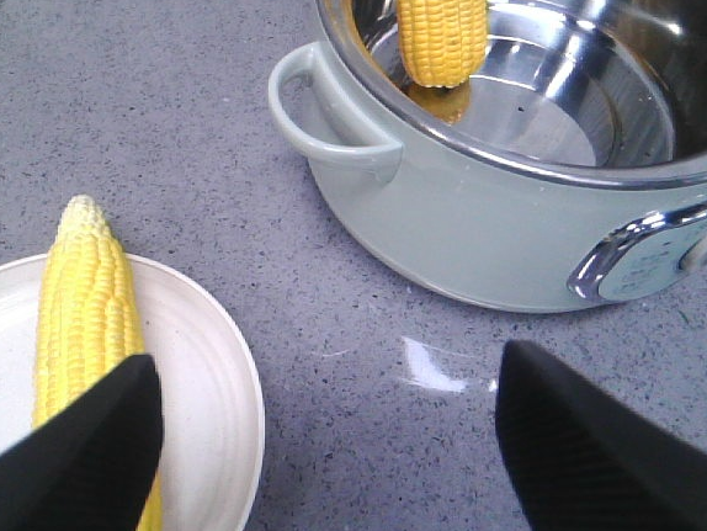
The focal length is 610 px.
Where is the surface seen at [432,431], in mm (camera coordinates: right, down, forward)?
(38, 80, 301)

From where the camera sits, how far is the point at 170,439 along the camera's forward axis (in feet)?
0.928

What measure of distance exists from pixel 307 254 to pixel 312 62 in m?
0.116

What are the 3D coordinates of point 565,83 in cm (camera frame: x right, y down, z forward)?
(14.0, -12.1, 40.4)

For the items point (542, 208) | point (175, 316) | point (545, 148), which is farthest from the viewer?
point (545, 148)

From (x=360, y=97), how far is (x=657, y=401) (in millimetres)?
215

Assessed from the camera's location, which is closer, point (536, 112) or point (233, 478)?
point (233, 478)

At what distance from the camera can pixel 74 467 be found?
8.4cm

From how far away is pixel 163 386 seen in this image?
29.8 centimetres

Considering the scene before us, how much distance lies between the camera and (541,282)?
0.286 m

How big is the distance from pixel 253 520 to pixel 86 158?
24.1cm

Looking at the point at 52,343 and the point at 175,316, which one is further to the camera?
the point at 175,316

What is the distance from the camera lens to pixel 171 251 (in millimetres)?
340

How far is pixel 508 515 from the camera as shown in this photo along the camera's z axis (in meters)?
0.286

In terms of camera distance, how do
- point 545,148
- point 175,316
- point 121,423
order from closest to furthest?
1. point 121,423
2. point 175,316
3. point 545,148

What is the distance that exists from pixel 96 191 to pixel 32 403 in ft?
0.438

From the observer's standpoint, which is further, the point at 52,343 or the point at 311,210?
the point at 311,210

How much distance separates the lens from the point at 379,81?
0.246m

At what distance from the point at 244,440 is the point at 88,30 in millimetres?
337

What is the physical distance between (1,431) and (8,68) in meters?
0.268

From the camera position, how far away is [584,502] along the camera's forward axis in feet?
0.279

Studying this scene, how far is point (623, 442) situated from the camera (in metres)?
0.081

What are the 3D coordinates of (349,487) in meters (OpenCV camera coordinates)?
(-0.002, 0.101, 0.283)
